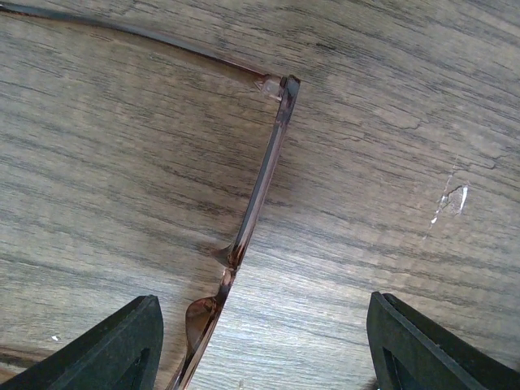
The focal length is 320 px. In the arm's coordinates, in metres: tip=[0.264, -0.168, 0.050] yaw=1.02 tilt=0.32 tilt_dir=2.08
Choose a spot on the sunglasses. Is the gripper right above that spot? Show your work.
Sunglasses: at (257, 179)
Spot straight below the gripper: (248, 262)
Offset right in the picture ~ 0.004 m
Offset up in the picture ~ 0.035 m
Picture right, in the arm's axes = (cos(yaw), sin(yaw)) = (cos(1.02), sin(1.02)) = (0.523, 0.852)
Picture up, in the arm's axes = (-sin(yaw), cos(yaw)) = (-0.852, 0.523)
Move = offset right * picture right + offset up * picture up = 0.004 * (0.523, 0.852) + 0.035 * (-0.852, 0.523) = (-0.028, 0.022) m
Goal = tip + move = (0.264, -0.168) + (-0.028, 0.022) = (0.236, -0.146) m
Length of the move = sqrt((-0.028)**2 + 0.022**2) = 0.036 m
Lined up (within 0.02 m)? 0.036 >= 0.02, so no
